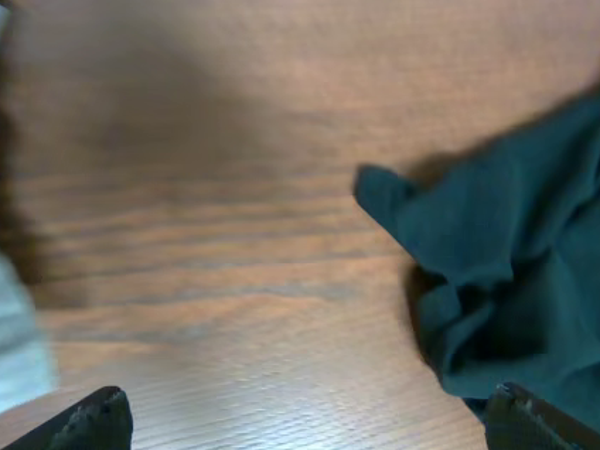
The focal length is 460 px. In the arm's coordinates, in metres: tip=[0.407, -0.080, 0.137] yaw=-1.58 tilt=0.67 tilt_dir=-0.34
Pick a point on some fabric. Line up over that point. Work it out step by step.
Fabric: pixel (582, 237)
Going straight down, the gripper lands at: (237, 358)
Gap right in the picture: about 0.199 m
Gap up in the picture: about 0.071 m
Picture right, in the arm's axes = (cos(yaw), sin(yaw)) = (cos(-1.58), sin(-1.58)) = (-0.009, -1.000)
Picture up, in the arm's axes = (-sin(yaw), cos(yaw)) = (1.000, -0.009)
Move = gap right * picture right + gap up * picture up = 0.199 * (-0.009, -1.000) + 0.071 * (1.000, -0.009) = (0.069, -0.200) m
New position = tip + move = (0.407, -0.080) + (0.069, -0.200) = (0.476, -0.280) m
Distance to move = sqrt(0.069^2 + (-0.200)^2) = 0.212 m
Already lined up (within 0.02 m)? 0.212 >= 0.02, so no
